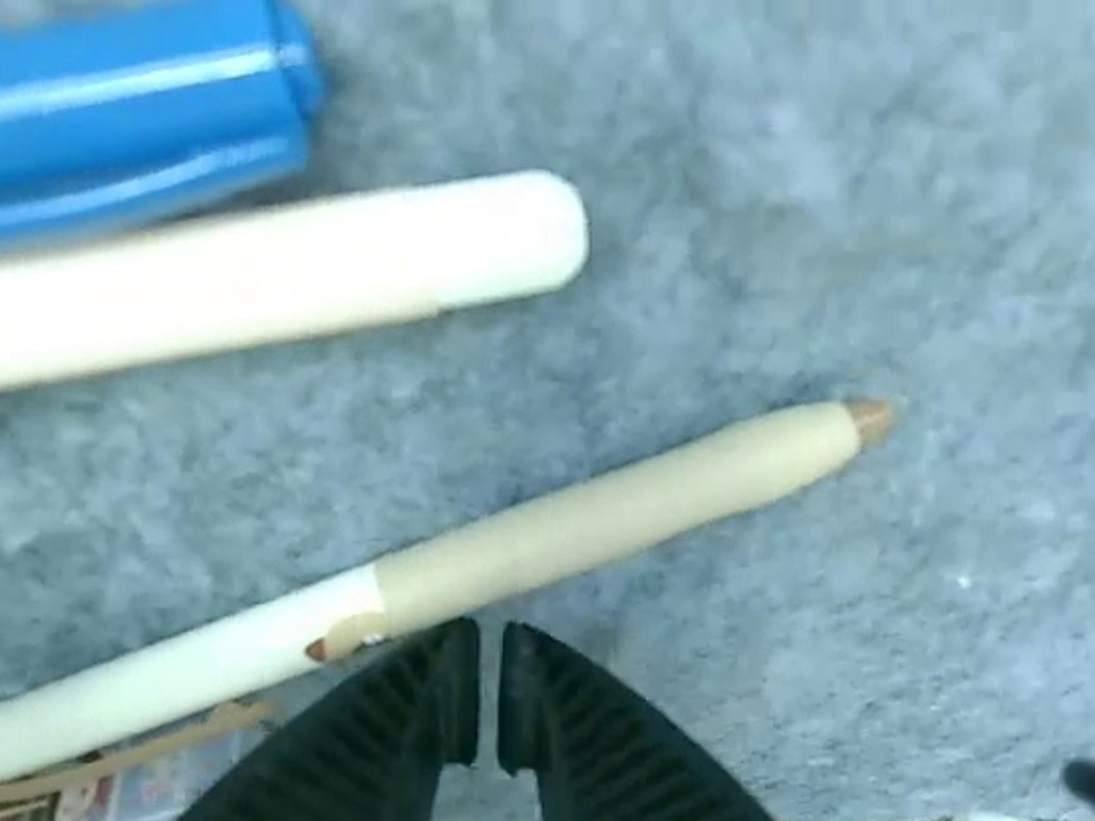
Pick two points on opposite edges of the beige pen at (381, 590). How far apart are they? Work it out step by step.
Real size ≈ 1.0 cm
Opposite edges: (371, 562), (398, 635)
Size in pixels = √((398 - 371)² + (635 - 562)²) = 78 px
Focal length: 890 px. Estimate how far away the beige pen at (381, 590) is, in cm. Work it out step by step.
Depth = focal length × real size / size in pixels = 890 × 1.0 / 78 = 11.4 cm
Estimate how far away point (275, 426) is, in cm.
10.2
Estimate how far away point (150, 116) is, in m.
0.070
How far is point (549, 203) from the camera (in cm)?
8.5
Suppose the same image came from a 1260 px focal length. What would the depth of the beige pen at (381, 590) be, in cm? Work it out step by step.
Depth = focal length × real size / size in pixels = 1260 × 1.0 / 78 = 16.2 cm
